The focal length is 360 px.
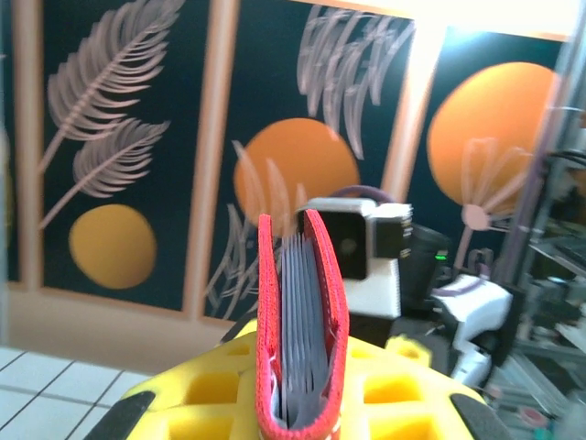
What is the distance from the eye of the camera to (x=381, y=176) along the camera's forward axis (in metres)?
0.666

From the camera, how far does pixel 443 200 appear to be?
26.30 inches

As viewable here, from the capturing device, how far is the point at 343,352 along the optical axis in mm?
66

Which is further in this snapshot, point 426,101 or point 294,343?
point 426,101

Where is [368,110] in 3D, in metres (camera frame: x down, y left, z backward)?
(-0.198, -0.137, -0.641)

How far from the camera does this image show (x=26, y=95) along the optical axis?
2.208ft

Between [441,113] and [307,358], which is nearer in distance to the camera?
[307,358]

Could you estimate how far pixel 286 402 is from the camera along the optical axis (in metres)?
0.062

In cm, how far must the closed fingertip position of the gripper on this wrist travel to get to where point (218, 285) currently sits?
66.5

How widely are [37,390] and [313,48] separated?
76.7 cm

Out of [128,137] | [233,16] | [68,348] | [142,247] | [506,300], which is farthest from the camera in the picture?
[68,348]

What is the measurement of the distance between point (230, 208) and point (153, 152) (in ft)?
0.587

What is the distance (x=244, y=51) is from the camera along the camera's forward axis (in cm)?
63.1

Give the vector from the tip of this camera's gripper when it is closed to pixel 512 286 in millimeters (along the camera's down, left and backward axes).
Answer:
(51, -293, -384)

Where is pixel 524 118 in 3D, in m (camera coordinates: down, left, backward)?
(-0.181, -0.407, -0.627)

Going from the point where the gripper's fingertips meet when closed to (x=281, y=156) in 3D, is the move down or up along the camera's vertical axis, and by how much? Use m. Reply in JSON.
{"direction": "up", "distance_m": 0.155}

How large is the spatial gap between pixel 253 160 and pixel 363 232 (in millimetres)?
504

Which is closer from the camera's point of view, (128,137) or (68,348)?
(128,137)

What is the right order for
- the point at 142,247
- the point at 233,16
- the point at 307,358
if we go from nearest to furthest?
the point at 307,358
the point at 233,16
the point at 142,247

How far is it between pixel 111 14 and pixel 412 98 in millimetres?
550

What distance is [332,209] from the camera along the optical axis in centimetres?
19.8

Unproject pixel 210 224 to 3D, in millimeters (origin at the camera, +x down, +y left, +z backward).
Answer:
(4, 159, -709)

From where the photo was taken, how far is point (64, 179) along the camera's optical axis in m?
0.709

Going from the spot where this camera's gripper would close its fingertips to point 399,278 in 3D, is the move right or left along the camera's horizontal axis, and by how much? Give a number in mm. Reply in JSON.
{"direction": "right", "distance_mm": 77}

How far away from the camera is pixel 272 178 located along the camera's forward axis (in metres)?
0.679

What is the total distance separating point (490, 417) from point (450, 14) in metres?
0.702

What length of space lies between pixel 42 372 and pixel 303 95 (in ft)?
2.300
